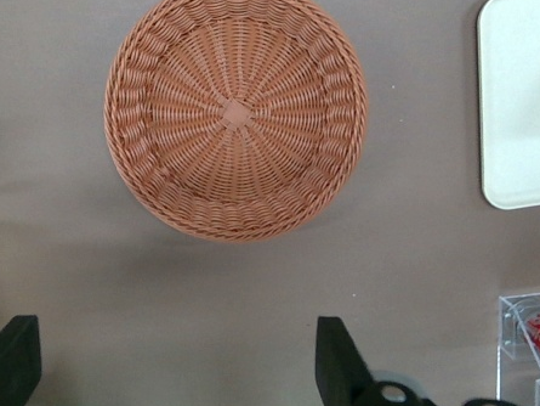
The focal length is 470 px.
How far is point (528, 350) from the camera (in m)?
0.640
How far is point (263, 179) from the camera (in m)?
0.582
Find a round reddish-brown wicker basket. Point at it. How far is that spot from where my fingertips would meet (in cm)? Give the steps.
Where the fingertips would meet: at (181, 323), depth: about 16.3 cm
Round reddish-brown wicker basket: at (236, 96), depth: about 56.3 cm
Ahead = object depth - fingertip depth = 56.3 - 16.3 = 40.0 cm
Right of the fingertips: about 3.5 cm
Down from the fingertips: about -14.3 cm
Total distance = sqrt(ahead^2 + right^2 + down^2) = sqrt(40.0^2 + 3.5^2 + (-14.3)^2) = 42.6 cm
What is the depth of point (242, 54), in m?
0.553
